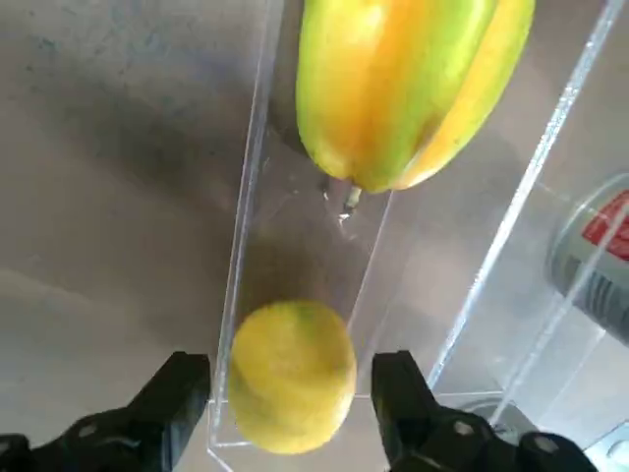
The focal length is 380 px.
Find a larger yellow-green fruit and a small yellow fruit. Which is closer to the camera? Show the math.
Larger yellow-green fruit: pixel (413, 88), depth ≈ 10.2 cm
Small yellow fruit: pixel (292, 376), depth ≈ 14.7 cm
Comparison: 10.2 < 14.7
Closer to the camera: larger yellow-green fruit
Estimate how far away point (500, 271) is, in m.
0.232
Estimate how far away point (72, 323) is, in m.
0.183
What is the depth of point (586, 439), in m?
0.371
